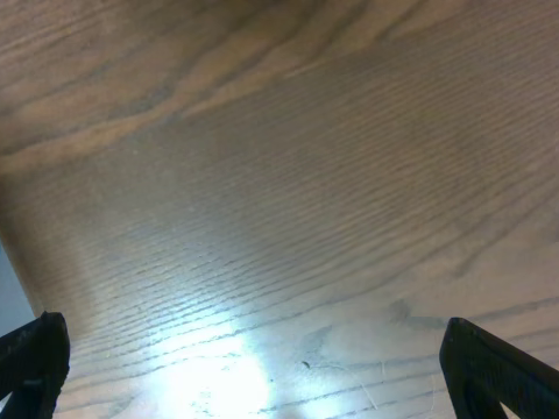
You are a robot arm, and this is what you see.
Determine whether the spot at pixel column 15, row 45 is located at a distance greater than 100mm from the camera.
A: Yes
B: No

A

what is distance of the spot at pixel column 154, row 143 to the camera
A: 259mm
B: 431mm

A

Distance from the spot at pixel column 65, row 116 to the spot at pixel column 239, row 21?
A: 137mm
B: 80mm

A

What's the 3D distance the spot at pixel column 368, row 274 to the spot at pixel column 151, row 238?
A: 162mm
B: 104mm

A

For this image, determine the depth of the spot at pixel column 65, row 116.
A: 1142mm
B: 252mm
C: 536mm

B

What's the depth to the spot at pixel column 151, row 238?
A: 269mm
B: 125mm

A

I'd like to know the distance between the spot at pixel column 15, row 45 and the spot at pixel column 48, row 289.
A: 173mm
B: 100mm

A

camera to the spot at pixel column 48, row 289 distance pls
A: 1296mm
B: 268mm
C: 589mm

B

